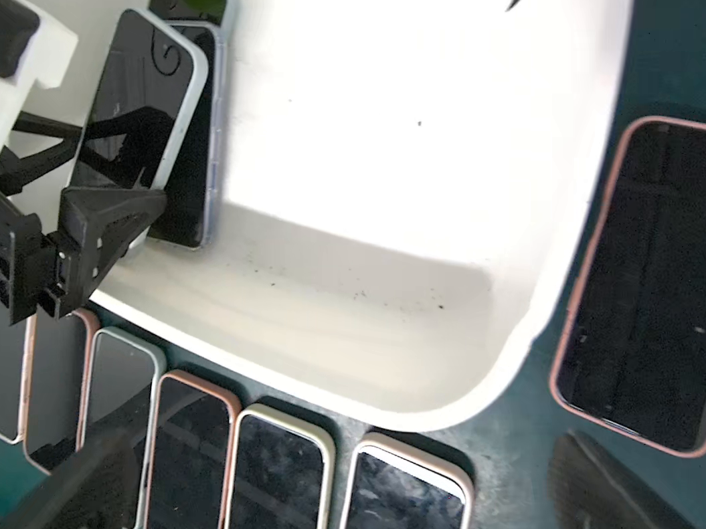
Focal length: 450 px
The phone located at column 136, row 93: lateral and vertical shift needed to align the TCP?
Answer:
5.3 in to the left, 0.6 in up
What's the camera's distance to the phone located at column 136, row 93?
Answer:
Approximately 12.1 in
